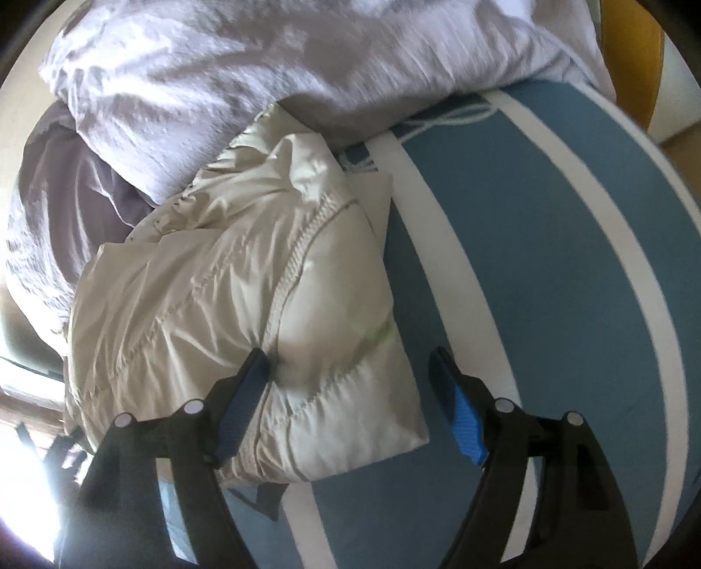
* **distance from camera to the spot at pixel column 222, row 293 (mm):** 132
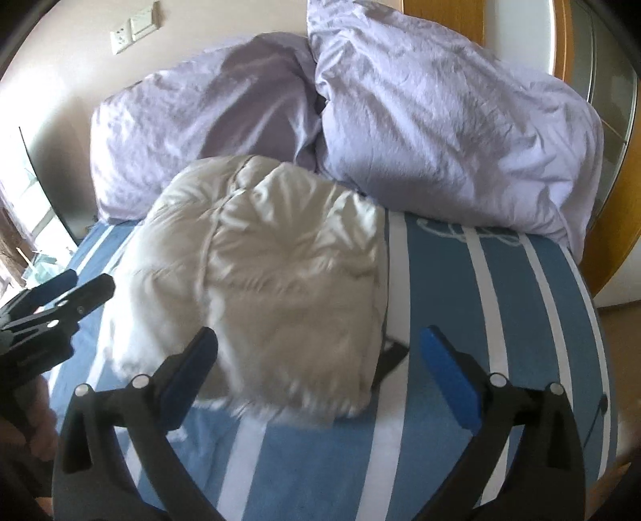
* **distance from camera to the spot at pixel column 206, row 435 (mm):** 190
